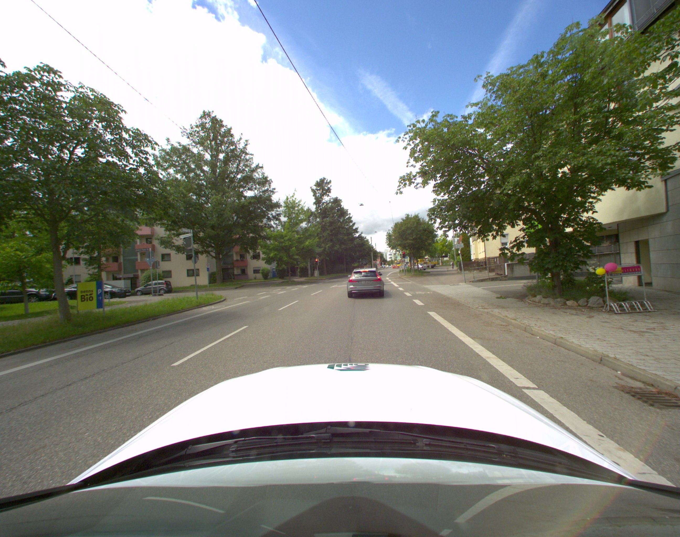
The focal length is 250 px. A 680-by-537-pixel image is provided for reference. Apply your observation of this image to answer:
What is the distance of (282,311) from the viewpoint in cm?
967

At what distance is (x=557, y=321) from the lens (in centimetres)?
652

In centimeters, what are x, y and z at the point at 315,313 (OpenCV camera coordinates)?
(-101, 160, 882)

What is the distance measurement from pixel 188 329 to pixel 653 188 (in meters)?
17.0

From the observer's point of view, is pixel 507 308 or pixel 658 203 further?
pixel 658 203

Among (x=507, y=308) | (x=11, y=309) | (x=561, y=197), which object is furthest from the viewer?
(x=11, y=309)

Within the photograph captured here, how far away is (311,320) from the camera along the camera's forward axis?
754cm

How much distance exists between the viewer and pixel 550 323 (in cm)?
632

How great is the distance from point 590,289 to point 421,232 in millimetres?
21556

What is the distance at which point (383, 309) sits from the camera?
9183 mm

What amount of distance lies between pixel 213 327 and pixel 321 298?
641 centimetres

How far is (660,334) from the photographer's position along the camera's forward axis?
505 centimetres

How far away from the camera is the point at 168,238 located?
3536 cm

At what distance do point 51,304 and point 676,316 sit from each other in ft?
98.7

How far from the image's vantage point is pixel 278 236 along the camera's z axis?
30.2 metres

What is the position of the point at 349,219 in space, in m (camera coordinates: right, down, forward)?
(1.12, -10.45, 56.73)

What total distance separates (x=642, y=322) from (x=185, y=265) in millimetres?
48297

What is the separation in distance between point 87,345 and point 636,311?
47.8 ft

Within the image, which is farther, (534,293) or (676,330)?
(534,293)

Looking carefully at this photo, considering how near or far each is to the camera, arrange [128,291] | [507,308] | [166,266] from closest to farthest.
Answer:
1. [507,308]
2. [128,291]
3. [166,266]

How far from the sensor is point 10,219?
7.17 metres

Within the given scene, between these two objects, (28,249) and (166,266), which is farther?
(166,266)

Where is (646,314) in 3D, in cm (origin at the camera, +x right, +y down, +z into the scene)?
(782, 121, 659)
